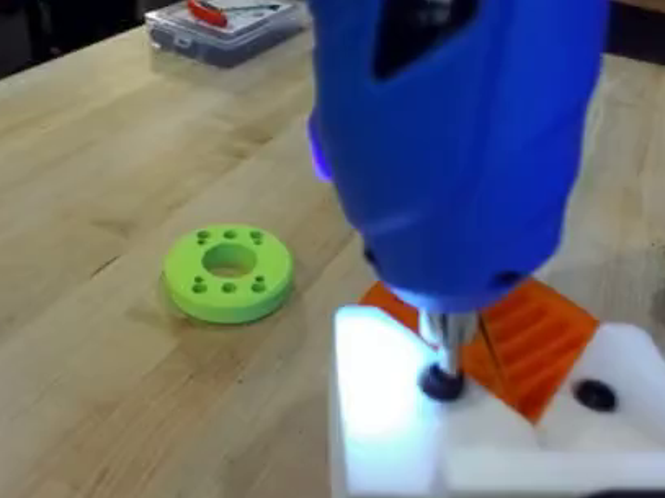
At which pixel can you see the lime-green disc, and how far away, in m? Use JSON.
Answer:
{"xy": [227, 273], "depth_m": 0.422}

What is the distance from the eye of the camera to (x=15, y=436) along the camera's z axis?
0.310 metres

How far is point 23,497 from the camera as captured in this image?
0.285 metres

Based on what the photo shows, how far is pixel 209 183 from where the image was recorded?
51.7cm

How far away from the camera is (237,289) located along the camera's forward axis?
38.9 centimetres

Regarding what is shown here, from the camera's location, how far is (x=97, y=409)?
1.076ft

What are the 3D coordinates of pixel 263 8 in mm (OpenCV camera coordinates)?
(-92, -321, 787)

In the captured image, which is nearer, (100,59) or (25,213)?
(25,213)

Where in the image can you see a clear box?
(201, 44)

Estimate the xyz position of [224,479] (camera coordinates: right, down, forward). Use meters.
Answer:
(-0.055, 0.118, 0.304)

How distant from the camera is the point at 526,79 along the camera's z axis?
2.69 inches

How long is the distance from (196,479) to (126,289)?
154mm

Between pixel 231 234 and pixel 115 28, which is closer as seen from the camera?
pixel 231 234

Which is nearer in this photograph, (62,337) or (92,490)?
(92,490)

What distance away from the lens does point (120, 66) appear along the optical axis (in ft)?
2.272

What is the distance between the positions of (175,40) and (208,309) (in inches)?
18.79

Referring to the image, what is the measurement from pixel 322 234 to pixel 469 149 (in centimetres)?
40.4

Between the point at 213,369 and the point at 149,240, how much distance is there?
5.43 inches

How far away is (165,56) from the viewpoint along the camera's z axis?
731mm
